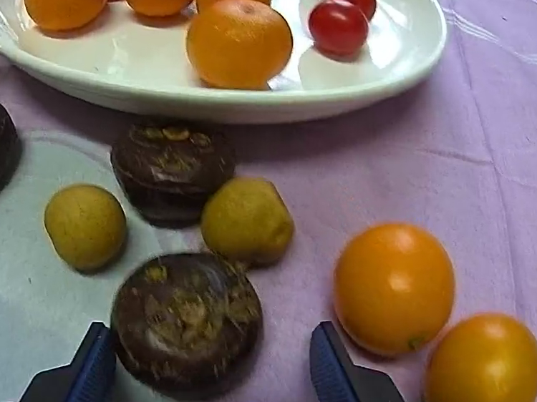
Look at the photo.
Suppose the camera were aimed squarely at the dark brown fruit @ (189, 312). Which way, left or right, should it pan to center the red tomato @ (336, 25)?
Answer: right
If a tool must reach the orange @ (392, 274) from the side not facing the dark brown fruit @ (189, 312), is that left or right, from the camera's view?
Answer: right
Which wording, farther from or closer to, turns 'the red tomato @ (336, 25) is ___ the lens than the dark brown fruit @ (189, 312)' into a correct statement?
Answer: farther from
